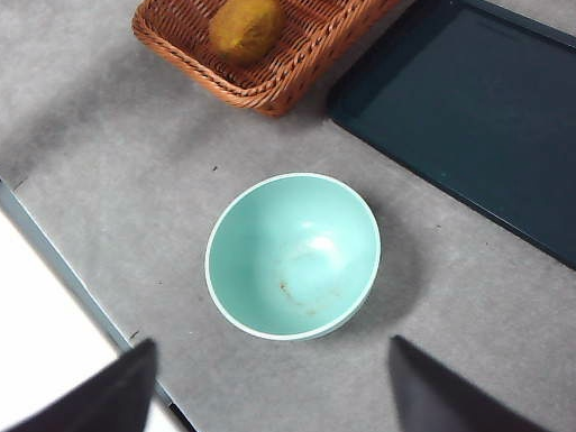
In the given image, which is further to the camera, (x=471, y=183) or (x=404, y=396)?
(x=471, y=183)

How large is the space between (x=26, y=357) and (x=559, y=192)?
1.415 ft

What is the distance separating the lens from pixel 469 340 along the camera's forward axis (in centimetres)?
33.5

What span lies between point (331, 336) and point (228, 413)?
0.299 feet

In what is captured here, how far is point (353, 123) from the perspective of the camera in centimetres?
43.1

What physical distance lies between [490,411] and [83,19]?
2.102 ft

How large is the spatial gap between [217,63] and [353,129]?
160mm

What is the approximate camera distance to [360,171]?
1.359 feet

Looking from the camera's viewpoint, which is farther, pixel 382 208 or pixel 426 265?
pixel 382 208

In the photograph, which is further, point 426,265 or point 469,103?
point 469,103

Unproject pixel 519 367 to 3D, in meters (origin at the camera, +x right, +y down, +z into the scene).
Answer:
(0.144, 0.095, 0.320)

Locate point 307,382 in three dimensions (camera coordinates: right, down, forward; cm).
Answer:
(1.3, 11.6, 35.0)

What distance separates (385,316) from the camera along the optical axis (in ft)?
1.171

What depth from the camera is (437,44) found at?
1.459 ft

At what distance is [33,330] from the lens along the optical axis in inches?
16.71

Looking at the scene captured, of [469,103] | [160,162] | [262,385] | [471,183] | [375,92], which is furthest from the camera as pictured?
[160,162]

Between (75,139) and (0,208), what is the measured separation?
0.328ft

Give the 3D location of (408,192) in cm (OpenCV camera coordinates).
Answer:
(9.3, -1.8, 39.5)

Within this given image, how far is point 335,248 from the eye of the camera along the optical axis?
384mm

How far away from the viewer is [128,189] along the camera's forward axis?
468mm

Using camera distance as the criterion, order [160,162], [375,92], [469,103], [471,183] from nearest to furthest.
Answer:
1. [471,183]
2. [469,103]
3. [375,92]
4. [160,162]

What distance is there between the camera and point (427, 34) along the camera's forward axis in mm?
452

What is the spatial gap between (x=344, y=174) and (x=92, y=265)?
0.761 feet
